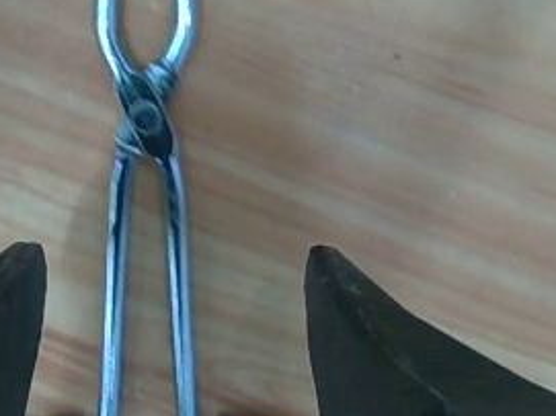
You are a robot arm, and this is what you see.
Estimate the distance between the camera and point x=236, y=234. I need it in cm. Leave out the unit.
17.1
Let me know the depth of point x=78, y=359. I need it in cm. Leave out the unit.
17.3
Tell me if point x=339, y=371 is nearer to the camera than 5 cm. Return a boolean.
False
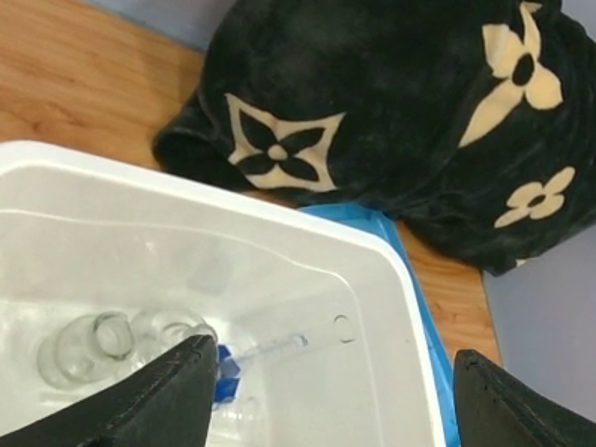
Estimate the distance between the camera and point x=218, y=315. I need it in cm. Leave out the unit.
54.8
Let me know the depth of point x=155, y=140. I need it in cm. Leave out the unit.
57.8
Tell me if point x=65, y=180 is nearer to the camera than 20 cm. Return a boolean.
False
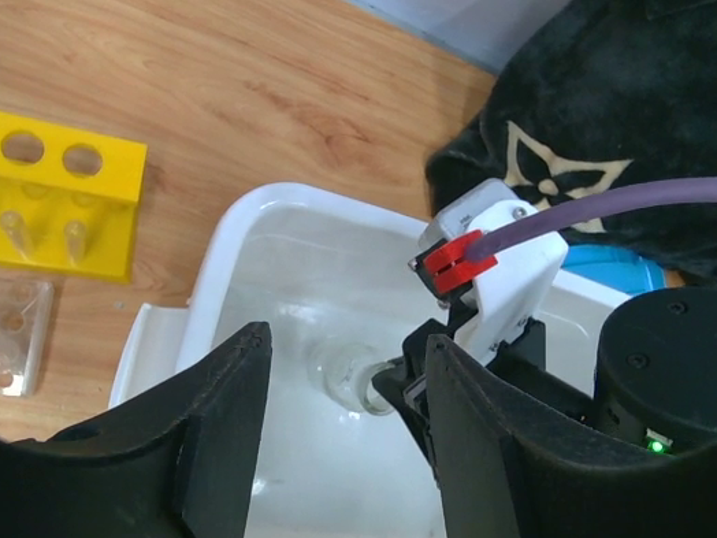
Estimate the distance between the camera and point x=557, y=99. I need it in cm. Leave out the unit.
48.3
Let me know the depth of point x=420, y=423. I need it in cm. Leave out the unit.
29.0
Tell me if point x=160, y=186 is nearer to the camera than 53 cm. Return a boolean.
True
